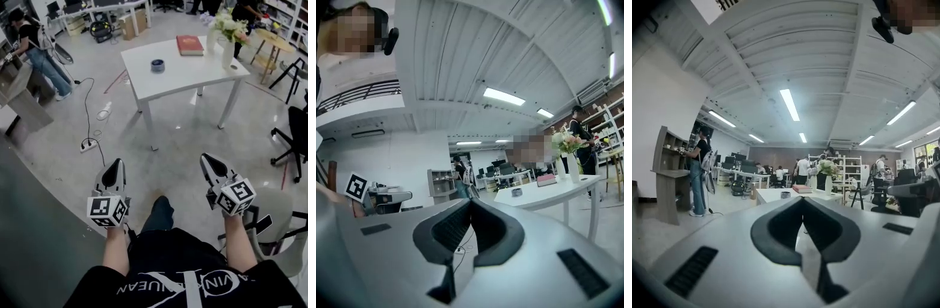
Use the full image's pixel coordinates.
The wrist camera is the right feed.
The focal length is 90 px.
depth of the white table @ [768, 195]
~31.8 in
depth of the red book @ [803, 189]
~38.0 in
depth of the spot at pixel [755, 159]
~215.1 in
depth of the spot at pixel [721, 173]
~147.5 in
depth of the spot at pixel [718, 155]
~154.4 in
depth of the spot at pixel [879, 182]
~65.9 in
